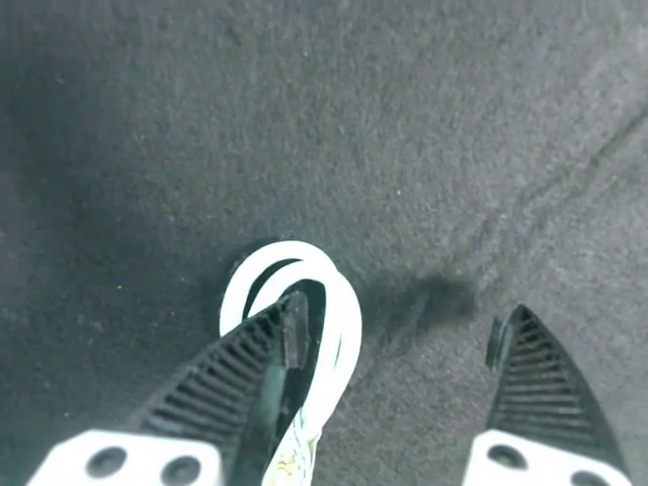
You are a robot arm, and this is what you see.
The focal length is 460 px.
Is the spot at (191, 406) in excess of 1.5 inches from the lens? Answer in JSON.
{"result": true}
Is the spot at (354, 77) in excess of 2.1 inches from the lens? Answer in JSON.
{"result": true}
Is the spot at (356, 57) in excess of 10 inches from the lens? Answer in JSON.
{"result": false}
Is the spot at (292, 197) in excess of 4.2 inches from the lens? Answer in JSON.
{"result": true}
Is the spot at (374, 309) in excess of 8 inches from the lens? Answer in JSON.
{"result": false}
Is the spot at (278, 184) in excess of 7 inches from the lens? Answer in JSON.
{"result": false}
